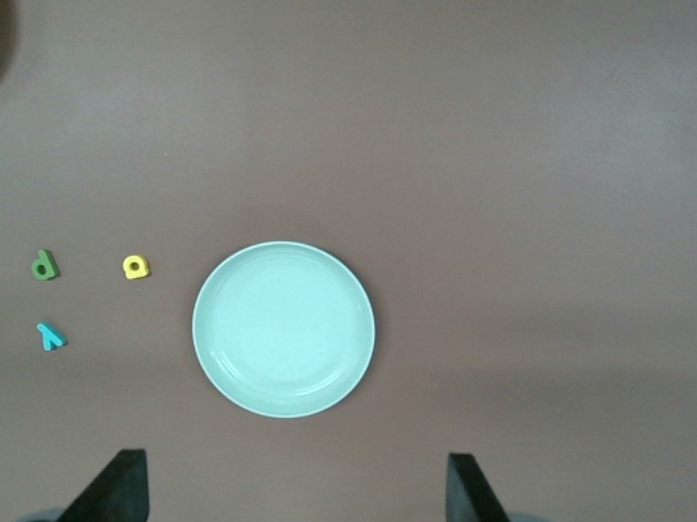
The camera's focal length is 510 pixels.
Can you tell how far the surface at 299,404 is from the camera, in metres? around 0.571 meters
Can you tell how far the surface at 100,483 is from the camera, in metres? around 0.124 meters
Can you tell how far the surface at 164,12 is from the camera, in metres? around 0.528 meters
Can you tell how far the surface at 334,48 is from the camera, in metres? around 0.531 meters
